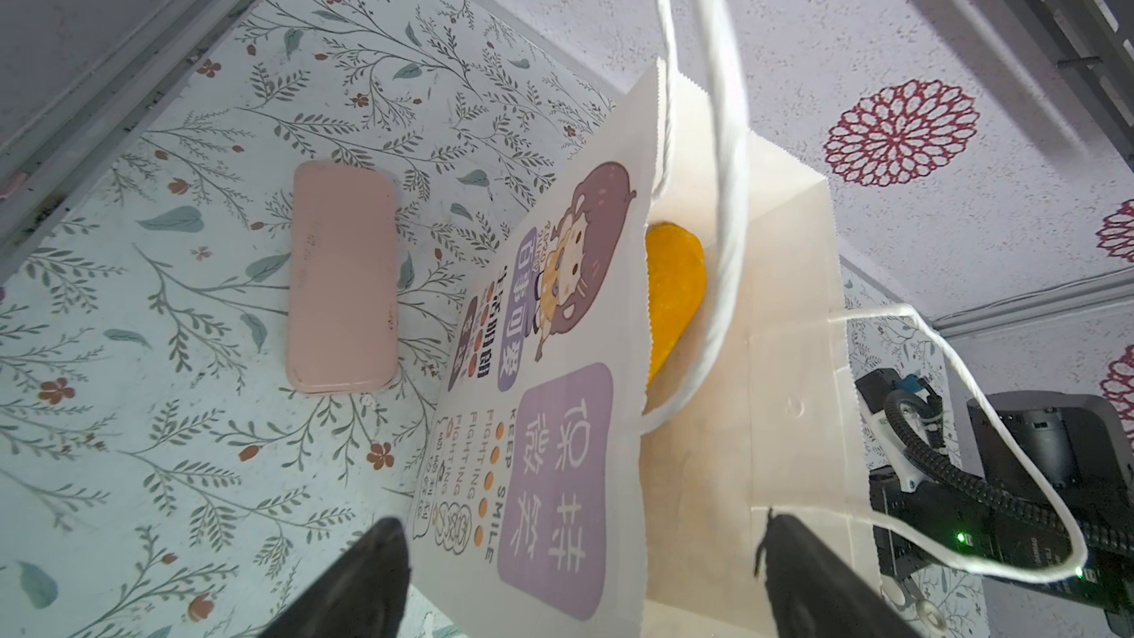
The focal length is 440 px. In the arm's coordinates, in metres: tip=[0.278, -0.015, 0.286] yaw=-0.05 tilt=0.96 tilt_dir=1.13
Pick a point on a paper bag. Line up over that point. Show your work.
Paper bag: at (531, 508)
Going straight down, the gripper lands at: (401, 504)
Offset right in the picture ≈ 0.015 m
Offset up in the picture ≈ 0.004 m
Picture right, in the arm's axes = (cos(yaw), sin(yaw)) = (cos(-0.05), sin(-0.05)) = (0.999, -0.050)
Picture up, in the arm's axes = (-sin(yaw), cos(yaw)) = (0.050, 0.999)
Move = offset right × picture right + offset up × picture up = 0.015 × (0.999, -0.050) + 0.004 × (0.050, 0.999) = (0.015, 0.003) m
Goal = tip + move = (0.278, -0.015) + (0.015, 0.003) = (0.293, -0.012) m
Distance to move = √(0.015² + 0.003²) = 0.015 m
Lined up to begin with (within 0.02 m)? 0.015 < 0.02, so yes
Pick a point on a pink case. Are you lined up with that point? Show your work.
Pink case: at (343, 286)
Going straight down, the gripper lands at: (401, 504)
Offset right in the picture ≈ -0.064 m
Offset up in the picture ≈ 0.137 m
Picture right, in the arm's axes = (cos(yaw), sin(yaw)) = (cos(-0.05), sin(-0.05)) = (0.999, -0.050)
Picture up, in the arm's axes = (-sin(yaw), cos(yaw)) = (0.050, 0.999)
Move = offset right × picture right + offset up × picture up = -0.064 × (0.999, -0.050) + 0.137 × (0.050, 0.999) = (-0.057, 0.140) m
Goal = tip + move = (0.278, -0.015) + (-0.057, 0.140) = (0.221, 0.125) m
Distance to move = √((-0.057)² + 0.140²) = 0.151 m
Lined up (within 0.02 m)? 0.151 ≥ 0.02, so no
